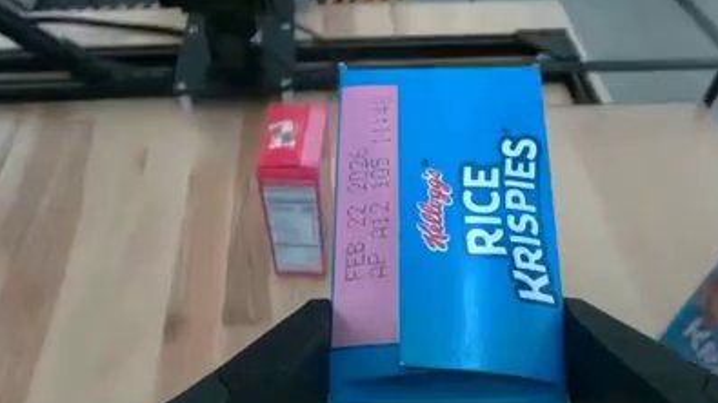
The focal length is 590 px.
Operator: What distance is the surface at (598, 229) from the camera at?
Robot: 325 mm
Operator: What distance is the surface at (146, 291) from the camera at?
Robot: 476 mm
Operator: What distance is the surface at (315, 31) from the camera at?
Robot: 719 mm
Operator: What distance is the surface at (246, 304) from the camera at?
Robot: 467 mm
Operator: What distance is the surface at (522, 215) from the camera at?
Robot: 107 mm
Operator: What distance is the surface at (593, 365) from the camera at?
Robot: 84 mm
